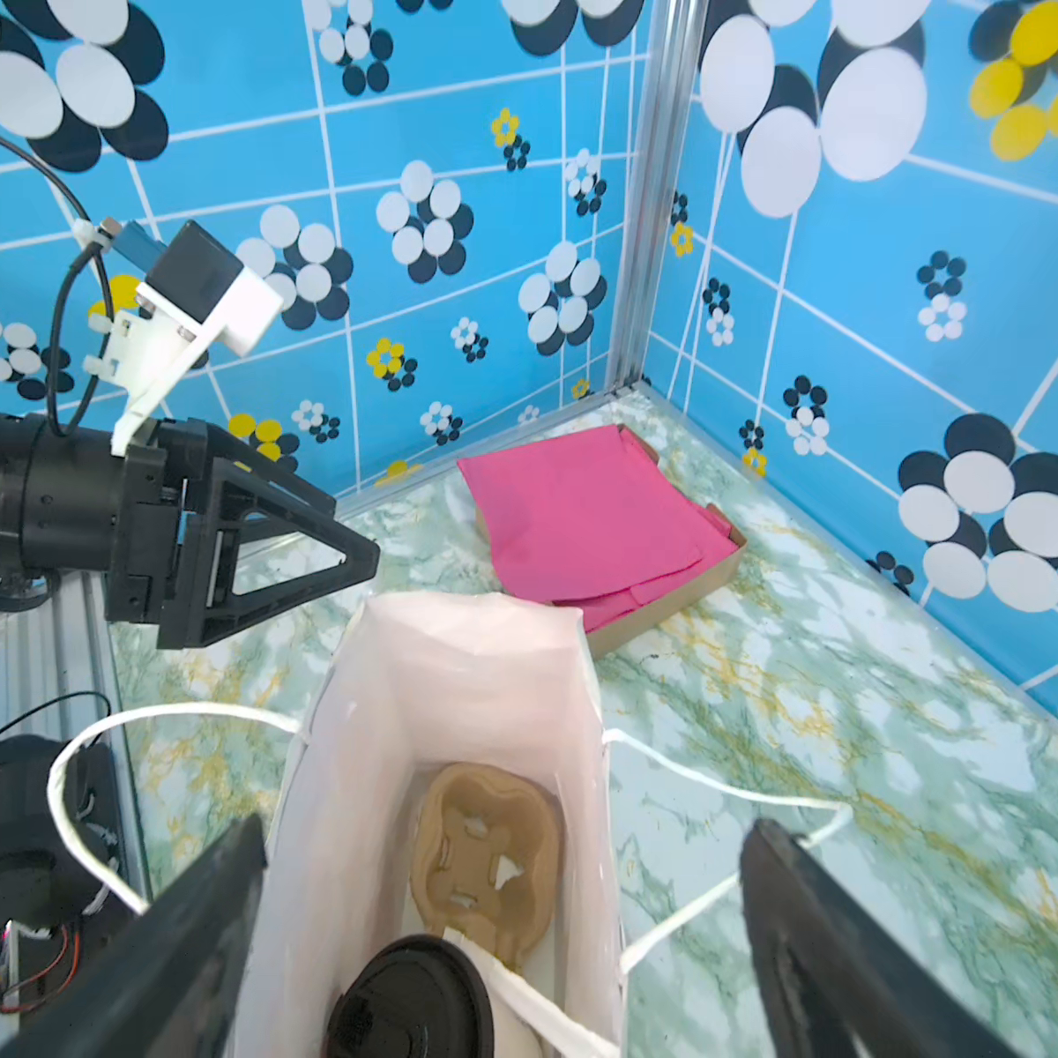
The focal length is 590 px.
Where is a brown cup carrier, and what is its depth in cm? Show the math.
Position in the image: (485, 817)
Opposite edges: (414, 854), (558, 875)
Apparent size = sqrt((558 - 414)^2 + (875 - 854)^2) = 146 px
Physical size: about 10.2 cm
Depth = focal length * physical size / apparent size = 590 * 10.2 / 146 = 41.2 cm
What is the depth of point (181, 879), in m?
0.073
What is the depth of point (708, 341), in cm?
76.0
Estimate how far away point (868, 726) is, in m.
0.522
